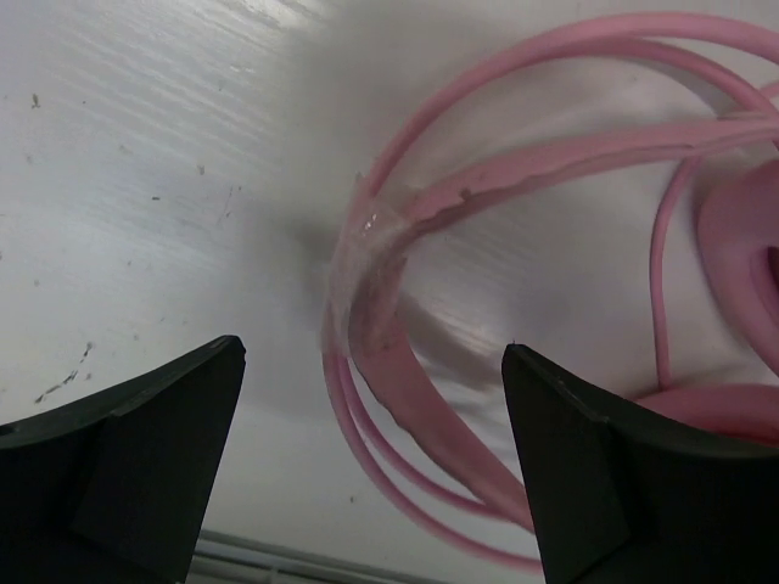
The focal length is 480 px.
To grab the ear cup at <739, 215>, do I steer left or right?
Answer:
The answer is right.
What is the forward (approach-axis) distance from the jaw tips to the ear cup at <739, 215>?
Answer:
Approximately 4.3 cm.
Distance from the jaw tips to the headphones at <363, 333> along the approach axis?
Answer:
1.6 cm forward.
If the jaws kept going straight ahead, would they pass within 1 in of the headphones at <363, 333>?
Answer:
yes
